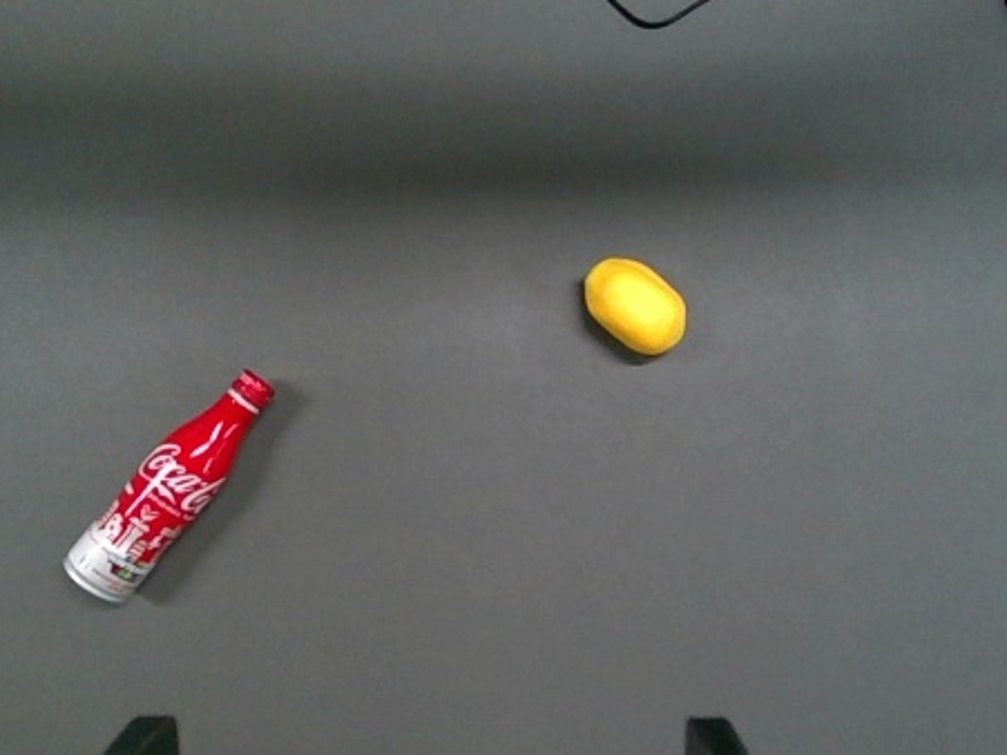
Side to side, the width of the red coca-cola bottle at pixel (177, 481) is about 5.3 cm.
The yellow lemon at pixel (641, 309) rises 5.5 cm from the work surface.
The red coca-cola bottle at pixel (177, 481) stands 4.3 cm high.
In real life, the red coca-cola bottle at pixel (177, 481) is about 19.6 cm long.
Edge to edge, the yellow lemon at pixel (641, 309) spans 5.0 cm.
